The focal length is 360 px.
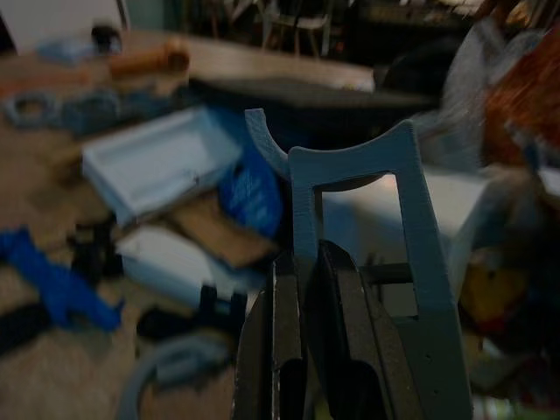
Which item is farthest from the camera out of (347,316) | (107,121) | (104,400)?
(107,121)

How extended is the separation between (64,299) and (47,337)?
2.1 cm

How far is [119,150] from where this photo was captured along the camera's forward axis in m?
0.297

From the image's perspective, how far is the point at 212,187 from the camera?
0.285m

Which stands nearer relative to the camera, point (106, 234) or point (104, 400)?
point (104, 400)

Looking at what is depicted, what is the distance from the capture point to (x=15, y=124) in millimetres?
404

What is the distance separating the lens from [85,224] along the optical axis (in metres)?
0.259

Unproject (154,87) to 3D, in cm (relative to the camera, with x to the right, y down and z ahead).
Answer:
(-19.6, -18.5, 55.1)

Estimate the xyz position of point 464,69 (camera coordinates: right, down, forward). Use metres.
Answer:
(0.141, -0.104, 0.270)

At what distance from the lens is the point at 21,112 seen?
1.408 feet

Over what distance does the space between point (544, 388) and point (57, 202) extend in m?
0.339

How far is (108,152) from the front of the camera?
0.293m

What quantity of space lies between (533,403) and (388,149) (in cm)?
14.5

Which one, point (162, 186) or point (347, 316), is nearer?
point (347, 316)

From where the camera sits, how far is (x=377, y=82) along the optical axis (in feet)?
1.291

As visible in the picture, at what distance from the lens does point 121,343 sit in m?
0.188

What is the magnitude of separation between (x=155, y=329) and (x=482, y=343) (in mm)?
177

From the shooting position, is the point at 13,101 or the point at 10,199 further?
the point at 13,101

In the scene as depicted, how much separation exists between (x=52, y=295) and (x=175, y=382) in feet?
0.312

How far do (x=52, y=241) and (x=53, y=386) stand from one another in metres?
0.112

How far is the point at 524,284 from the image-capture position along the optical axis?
205mm

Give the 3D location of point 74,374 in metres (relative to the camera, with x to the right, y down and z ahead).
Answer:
(-0.102, 0.084, 0.175)

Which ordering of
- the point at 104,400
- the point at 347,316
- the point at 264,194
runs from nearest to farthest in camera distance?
the point at 347,316, the point at 104,400, the point at 264,194
